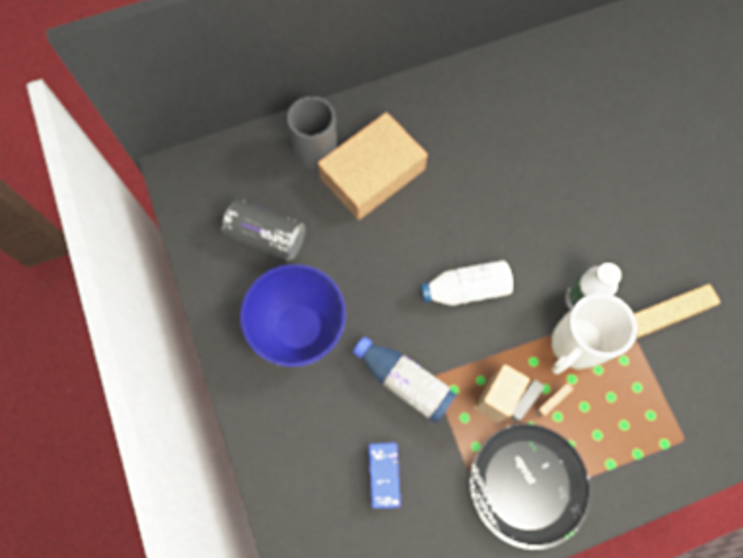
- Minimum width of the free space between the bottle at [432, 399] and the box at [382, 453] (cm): 6.0
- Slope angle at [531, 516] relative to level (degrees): 0
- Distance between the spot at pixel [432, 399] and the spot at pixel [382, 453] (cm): 10.9
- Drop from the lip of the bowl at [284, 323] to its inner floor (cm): 7.6
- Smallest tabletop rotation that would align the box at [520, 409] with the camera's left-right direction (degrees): 50
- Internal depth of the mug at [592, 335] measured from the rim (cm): 11.4
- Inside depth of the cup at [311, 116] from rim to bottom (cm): 10.3
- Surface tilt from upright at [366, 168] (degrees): 90
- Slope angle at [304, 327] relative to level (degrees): 0
